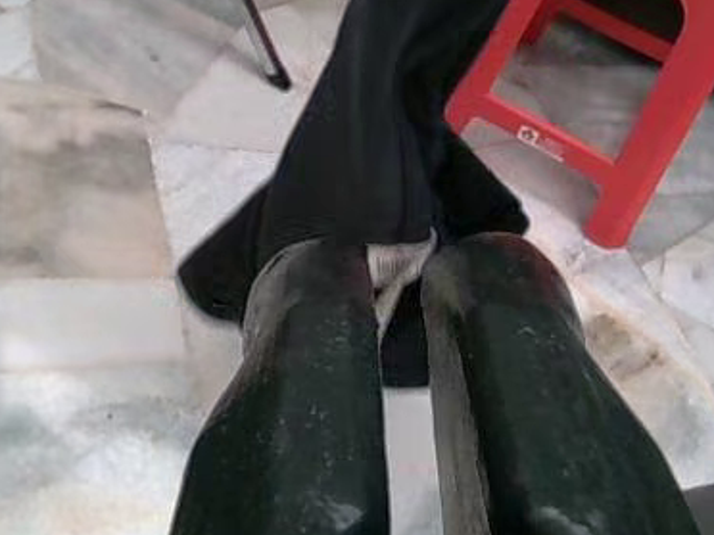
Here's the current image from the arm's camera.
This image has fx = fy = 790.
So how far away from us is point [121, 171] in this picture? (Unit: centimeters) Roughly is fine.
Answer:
100 cm
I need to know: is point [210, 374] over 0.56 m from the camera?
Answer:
yes
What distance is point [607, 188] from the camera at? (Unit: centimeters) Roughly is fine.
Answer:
100 cm
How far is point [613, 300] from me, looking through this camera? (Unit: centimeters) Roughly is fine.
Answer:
102 cm
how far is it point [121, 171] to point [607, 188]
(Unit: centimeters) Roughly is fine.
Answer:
63 cm
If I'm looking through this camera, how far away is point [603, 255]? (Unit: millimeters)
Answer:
1061 mm
